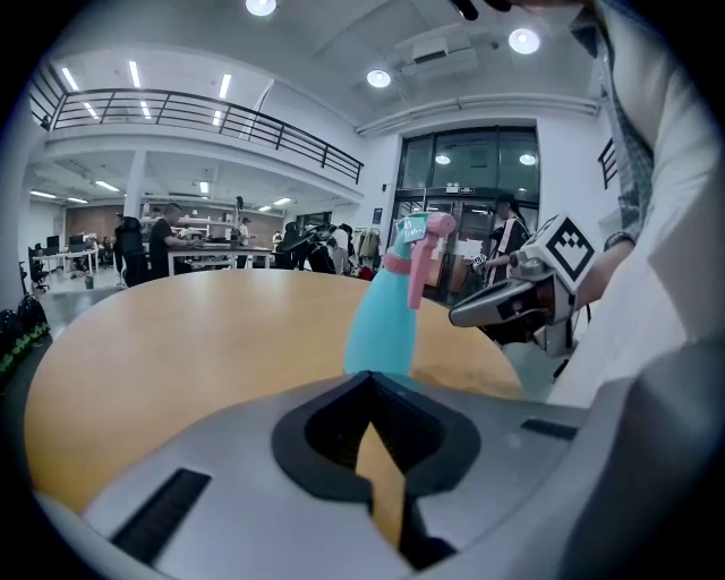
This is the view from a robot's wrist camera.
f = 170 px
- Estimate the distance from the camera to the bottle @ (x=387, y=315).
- about 14.4 centimeters
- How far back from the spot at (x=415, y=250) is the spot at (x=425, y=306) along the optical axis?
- about 39.8 centimeters
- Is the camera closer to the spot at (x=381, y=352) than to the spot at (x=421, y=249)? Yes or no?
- no
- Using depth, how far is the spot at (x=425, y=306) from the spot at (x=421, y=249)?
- about 43.8 centimeters
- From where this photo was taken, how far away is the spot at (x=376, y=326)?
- about 14.6 centimeters
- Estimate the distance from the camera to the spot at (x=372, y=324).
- about 14.8 centimeters
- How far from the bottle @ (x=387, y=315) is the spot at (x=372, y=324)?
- about 1.7 centimeters
